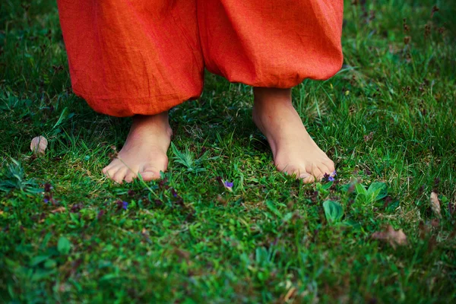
Taking its longest dimension, the dry leaf at <391, 236> measures about 5.0 centimetres.
A grasp on the dry leaf at <391, 236> requires a jaw opening of about 2.9 centimetres.
The dry leaf at <391, 236> sits 106.3 centimetres from the camera.
